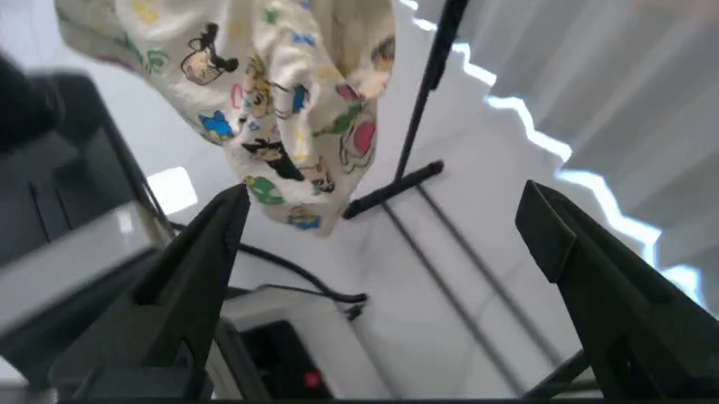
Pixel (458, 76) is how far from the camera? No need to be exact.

60 inches

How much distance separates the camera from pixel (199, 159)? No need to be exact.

46 inches

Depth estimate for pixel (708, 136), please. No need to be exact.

38 inches

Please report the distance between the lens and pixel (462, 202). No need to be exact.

48 inches

